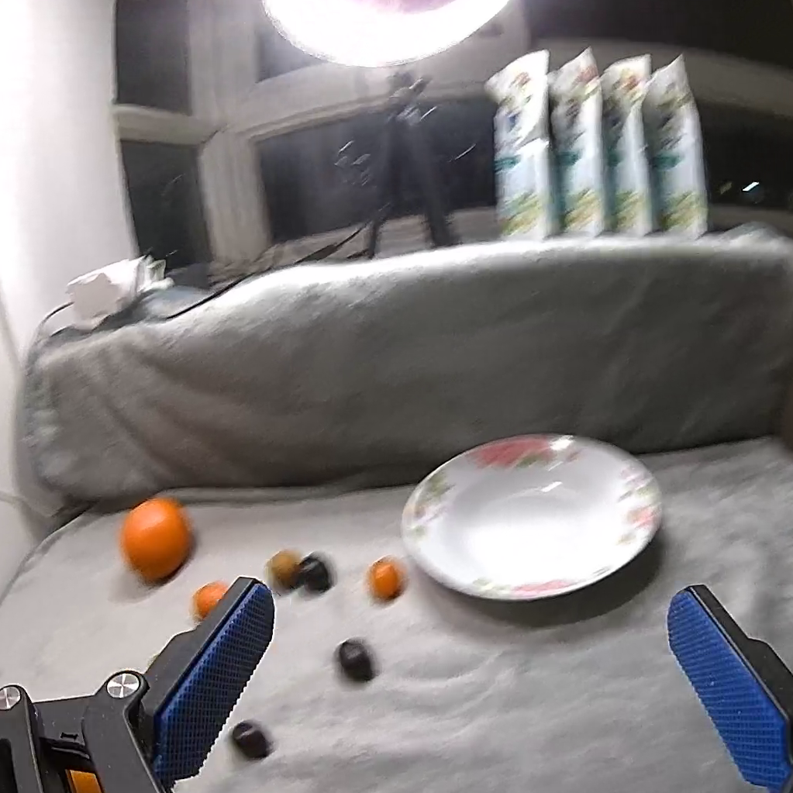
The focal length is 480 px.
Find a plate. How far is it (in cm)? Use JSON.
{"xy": [525, 518], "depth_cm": 36.7}
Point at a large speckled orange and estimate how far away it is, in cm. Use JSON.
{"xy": [155, 539], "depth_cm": 33.5}
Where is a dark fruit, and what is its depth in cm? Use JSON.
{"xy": [353, 658], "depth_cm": 25.5}
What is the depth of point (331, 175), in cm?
100.6
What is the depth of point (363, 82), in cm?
84.2
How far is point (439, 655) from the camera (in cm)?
26.9
